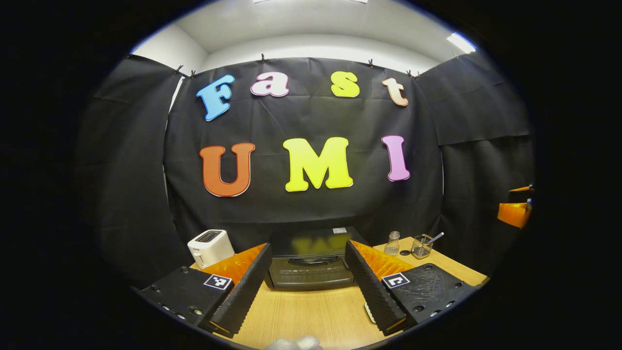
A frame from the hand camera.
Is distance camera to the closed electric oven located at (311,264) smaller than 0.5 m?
yes
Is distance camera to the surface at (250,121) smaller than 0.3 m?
no
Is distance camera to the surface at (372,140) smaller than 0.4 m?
no
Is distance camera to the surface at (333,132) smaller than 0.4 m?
no
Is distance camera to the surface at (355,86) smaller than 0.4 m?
no
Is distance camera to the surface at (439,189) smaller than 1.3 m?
yes
